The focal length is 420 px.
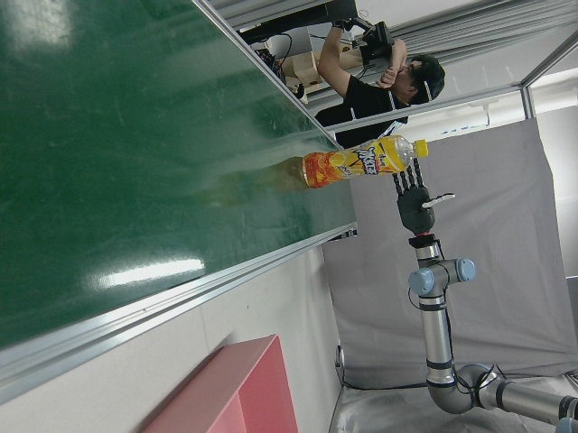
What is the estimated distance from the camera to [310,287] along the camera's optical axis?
1471 millimetres

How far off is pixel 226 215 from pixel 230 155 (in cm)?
6.6

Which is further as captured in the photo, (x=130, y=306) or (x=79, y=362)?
(x=130, y=306)

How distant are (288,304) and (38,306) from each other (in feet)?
3.419

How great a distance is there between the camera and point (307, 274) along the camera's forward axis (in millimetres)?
1460

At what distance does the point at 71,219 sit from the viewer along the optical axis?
186mm

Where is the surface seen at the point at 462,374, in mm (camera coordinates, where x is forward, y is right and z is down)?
(1314, 544, 502)

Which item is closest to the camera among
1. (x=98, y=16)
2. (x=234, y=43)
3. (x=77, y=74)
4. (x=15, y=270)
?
(x=15, y=270)

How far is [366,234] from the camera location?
1.722 meters

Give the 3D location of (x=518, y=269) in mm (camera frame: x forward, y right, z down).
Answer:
(1604, 879, 206)

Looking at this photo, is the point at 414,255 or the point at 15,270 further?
the point at 414,255

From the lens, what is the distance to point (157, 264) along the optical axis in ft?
0.806

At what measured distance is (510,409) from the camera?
47.55 inches

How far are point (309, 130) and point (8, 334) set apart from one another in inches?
30.10

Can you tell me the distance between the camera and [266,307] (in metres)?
1.009

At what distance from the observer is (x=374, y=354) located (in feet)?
5.736

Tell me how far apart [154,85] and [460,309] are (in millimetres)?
1638

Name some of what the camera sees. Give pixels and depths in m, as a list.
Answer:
- bottle (366, 161): 0.772 m
